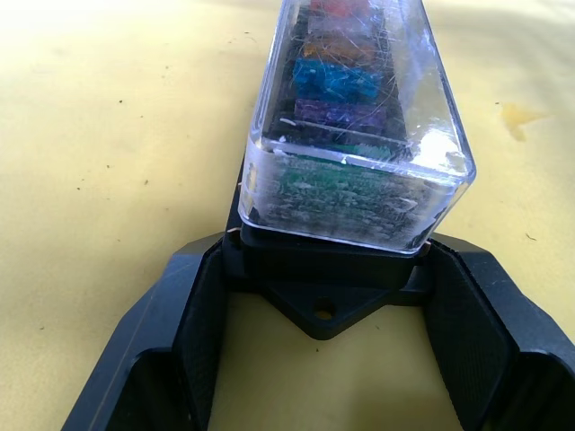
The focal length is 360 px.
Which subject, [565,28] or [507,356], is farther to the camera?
[565,28]

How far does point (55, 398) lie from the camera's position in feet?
0.245

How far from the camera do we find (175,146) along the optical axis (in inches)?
5.08

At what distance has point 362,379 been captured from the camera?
0.083m

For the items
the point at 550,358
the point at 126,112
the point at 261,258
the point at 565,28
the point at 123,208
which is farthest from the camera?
the point at 565,28

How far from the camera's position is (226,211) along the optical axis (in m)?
0.111

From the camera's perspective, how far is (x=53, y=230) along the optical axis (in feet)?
0.336

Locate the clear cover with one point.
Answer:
(358, 116)

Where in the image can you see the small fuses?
(337,81)

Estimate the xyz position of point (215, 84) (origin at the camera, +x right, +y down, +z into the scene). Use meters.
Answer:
(-0.031, -0.056, 0.157)

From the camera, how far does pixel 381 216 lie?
68mm

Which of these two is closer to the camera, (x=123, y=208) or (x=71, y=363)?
(x=71, y=363)

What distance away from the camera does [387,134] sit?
66 millimetres

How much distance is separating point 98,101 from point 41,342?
101mm

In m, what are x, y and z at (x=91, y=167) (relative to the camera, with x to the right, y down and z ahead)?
(-0.066, -0.015, 0.120)

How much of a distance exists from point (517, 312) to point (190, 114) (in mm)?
126

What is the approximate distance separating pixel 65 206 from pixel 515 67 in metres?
0.211

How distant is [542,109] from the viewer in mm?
156
